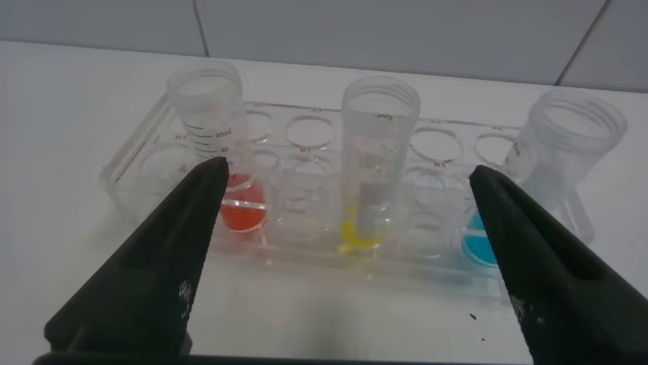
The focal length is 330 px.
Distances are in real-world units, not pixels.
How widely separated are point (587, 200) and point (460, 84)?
0.560 feet

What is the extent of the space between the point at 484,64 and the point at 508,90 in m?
0.038

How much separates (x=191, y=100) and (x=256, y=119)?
68mm

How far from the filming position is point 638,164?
0.907 feet

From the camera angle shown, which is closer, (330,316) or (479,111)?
(330,316)

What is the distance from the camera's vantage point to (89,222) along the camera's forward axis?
0.821 ft

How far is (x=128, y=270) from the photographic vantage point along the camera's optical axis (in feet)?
0.240

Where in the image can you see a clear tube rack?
(152, 166)

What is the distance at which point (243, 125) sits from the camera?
151 millimetres

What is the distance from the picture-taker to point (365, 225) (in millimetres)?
177

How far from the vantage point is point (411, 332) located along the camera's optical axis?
0.188 m

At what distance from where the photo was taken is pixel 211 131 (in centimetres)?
13.9

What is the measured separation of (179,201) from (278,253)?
13.2 cm

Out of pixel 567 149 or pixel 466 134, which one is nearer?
pixel 567 149

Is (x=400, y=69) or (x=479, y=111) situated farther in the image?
(x=400, y=69)

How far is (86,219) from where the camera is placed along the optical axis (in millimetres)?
252

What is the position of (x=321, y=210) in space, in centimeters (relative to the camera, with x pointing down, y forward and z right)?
(1.6, 21.1, 0.0)

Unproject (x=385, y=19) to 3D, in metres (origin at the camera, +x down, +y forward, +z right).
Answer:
(-0.170, 0.334, 0.065)
